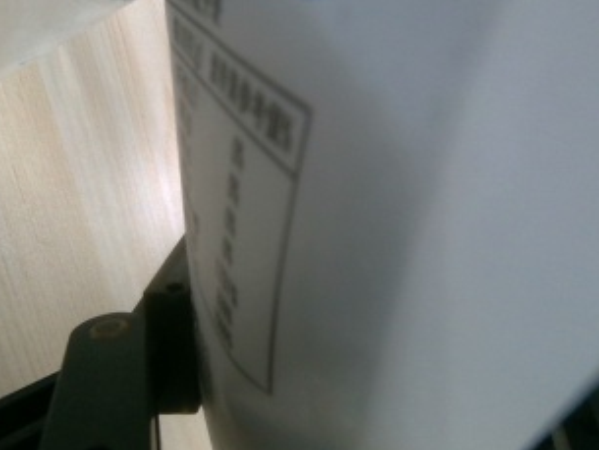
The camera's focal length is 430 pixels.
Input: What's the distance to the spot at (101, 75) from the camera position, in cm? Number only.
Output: 16.5
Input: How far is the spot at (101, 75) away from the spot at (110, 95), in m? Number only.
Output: 0.008
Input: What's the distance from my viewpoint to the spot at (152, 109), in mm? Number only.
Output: 189
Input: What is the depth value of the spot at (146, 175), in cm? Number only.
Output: 17.4
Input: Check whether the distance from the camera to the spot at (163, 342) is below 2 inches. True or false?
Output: False.
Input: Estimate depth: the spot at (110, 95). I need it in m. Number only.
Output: 0.167
